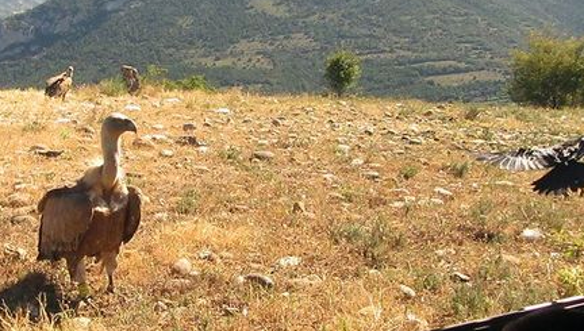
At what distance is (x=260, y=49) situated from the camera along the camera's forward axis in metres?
44.8

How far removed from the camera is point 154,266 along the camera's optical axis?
5.99 metres

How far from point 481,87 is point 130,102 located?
859 inches

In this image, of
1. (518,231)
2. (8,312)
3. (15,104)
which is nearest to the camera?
(8,312)

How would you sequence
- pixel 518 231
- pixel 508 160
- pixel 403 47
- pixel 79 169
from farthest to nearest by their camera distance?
1. pixel 403 47
2. pixel 79 169
3. pixel 518 231
4. pixel 508 160

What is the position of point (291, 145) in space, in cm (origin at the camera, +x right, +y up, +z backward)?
(-2, 30, -1140)

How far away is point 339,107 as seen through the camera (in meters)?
16.5

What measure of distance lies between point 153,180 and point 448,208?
3.34 m

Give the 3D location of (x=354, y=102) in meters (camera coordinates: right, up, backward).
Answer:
(1.48, 1.53, -18.54)

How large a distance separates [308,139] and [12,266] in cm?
677

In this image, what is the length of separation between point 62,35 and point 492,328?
42.0 metres

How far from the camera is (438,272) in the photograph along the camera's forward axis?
19.4ft

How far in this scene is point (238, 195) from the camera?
8121 millimetres

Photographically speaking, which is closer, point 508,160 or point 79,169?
point 508,160

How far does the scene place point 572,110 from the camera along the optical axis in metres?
20.8

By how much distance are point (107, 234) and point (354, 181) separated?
14.9 feet

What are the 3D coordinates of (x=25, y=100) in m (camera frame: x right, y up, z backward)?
(-5.25, 1.29, -14.34)

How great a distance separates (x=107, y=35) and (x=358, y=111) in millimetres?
28247

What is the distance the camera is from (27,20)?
43379 mm

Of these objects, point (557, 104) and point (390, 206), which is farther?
point (557, 104)

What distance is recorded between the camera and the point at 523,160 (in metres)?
5.56

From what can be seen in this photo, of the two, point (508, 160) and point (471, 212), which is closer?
point (508, 160)

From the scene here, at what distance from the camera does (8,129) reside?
35.4 feet
